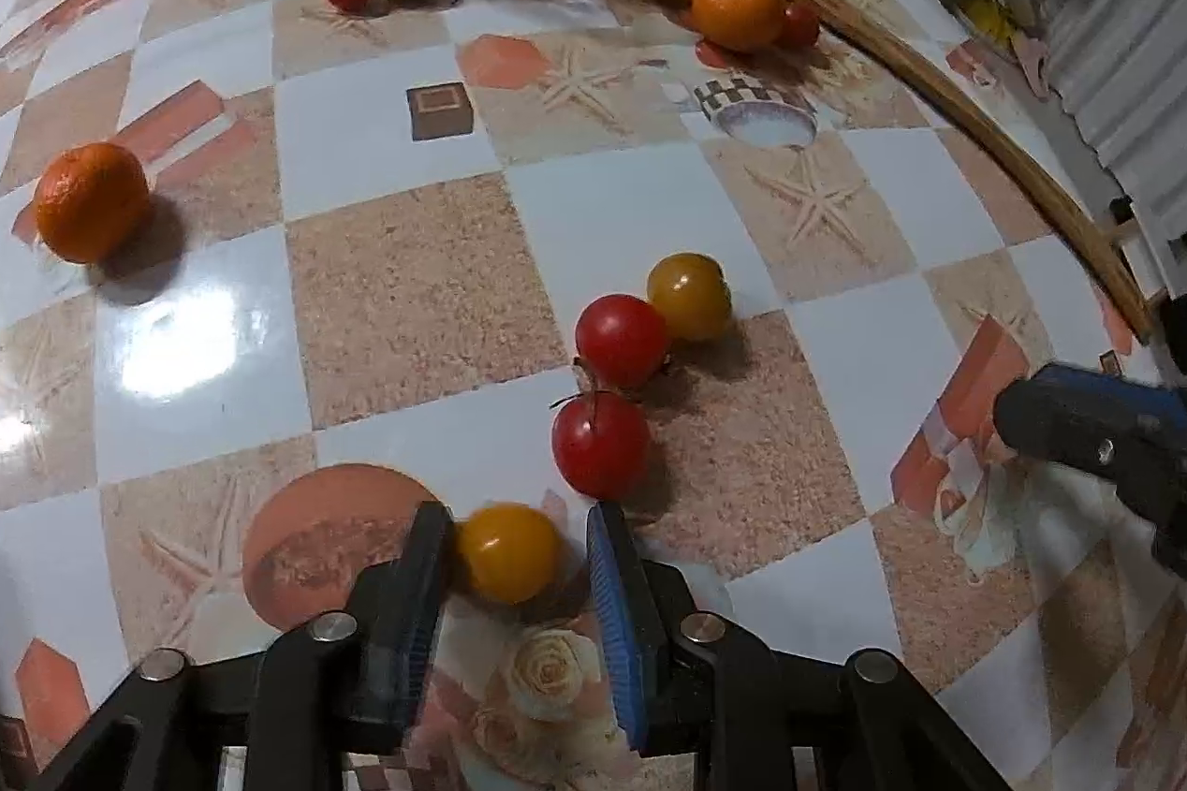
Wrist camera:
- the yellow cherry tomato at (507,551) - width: 20 mm.
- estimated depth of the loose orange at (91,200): 125 mm.
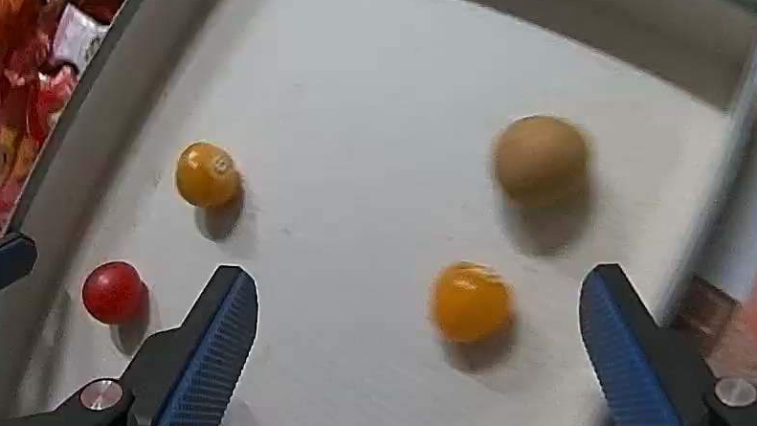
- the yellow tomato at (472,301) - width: 23 mm.
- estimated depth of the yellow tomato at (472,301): 150 mm.
